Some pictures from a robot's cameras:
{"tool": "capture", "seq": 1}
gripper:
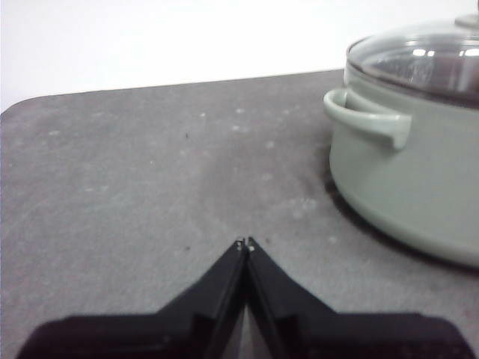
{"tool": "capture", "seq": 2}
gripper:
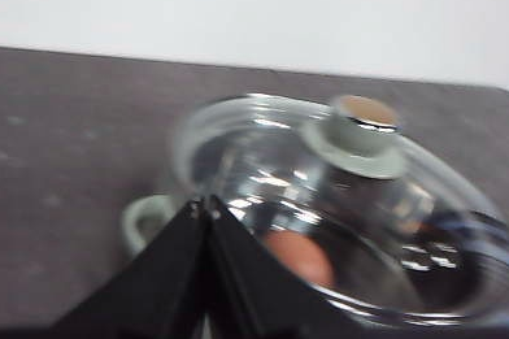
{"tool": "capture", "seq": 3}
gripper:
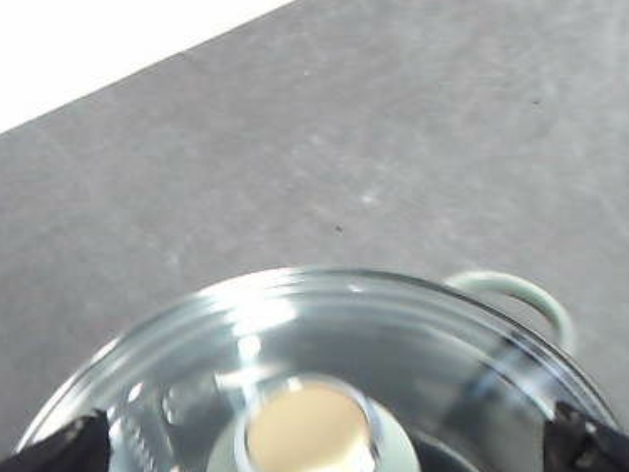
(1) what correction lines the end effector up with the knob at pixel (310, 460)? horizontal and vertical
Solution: left 0.6 cm and down 6.0 cm
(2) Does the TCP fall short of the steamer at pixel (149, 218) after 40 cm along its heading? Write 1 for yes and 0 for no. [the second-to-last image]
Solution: 0
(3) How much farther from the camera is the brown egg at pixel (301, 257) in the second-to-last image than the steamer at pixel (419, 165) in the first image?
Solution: 17.2 cm
